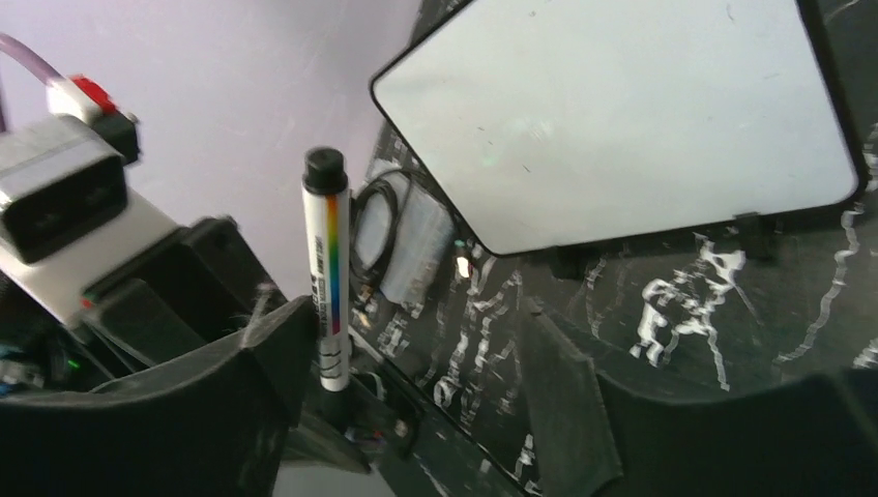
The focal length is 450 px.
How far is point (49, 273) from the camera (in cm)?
16.8
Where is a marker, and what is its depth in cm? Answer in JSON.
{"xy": [324, 178], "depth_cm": 9.9}
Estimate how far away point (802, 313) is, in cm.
27.0
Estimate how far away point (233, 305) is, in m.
0.20
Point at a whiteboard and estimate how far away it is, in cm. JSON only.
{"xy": [605, 119], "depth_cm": 28.9}
